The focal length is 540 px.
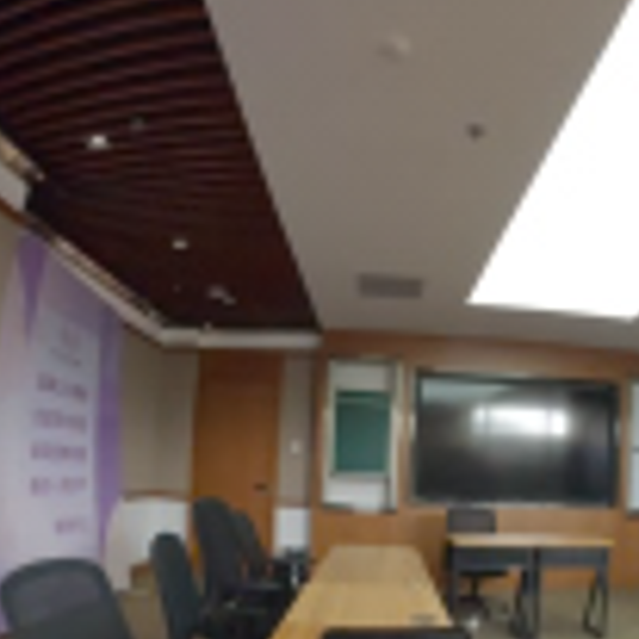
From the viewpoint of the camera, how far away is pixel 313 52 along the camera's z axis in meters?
1.862

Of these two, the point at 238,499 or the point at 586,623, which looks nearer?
the point at 586,623

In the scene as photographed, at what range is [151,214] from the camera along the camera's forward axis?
10.853ft

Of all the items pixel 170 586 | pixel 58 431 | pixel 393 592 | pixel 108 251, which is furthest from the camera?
pixel 108 251

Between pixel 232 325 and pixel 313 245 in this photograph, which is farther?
pixel 232 325

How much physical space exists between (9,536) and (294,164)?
2614 mm

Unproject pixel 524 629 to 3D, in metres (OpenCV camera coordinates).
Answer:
(1.421, 2.146, 3.171)

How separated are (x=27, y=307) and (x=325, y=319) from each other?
297.6 centimetres

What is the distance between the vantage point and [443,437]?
5314mm

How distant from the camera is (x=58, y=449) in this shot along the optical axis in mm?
3395

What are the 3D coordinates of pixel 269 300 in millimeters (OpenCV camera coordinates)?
(-453, -182, 4945)

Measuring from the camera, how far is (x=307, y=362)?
5.742 metres

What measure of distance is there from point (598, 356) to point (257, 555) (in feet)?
14.674

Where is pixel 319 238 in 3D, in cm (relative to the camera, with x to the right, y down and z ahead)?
(-1.0, -53.3, 353.9)

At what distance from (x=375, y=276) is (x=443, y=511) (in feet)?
8.439

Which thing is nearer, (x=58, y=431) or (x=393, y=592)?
(x=393, y=592)

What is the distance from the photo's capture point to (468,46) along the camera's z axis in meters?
1.732

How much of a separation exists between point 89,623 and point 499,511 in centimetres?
476.2

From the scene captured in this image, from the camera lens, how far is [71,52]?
1845 millimetres

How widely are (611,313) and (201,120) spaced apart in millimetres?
3623

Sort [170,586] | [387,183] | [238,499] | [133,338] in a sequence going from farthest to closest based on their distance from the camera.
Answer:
[238,499] → [133,338] → [387,183] → [170,586]

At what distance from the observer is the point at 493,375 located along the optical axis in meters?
5.457

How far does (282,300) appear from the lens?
16.149 ft
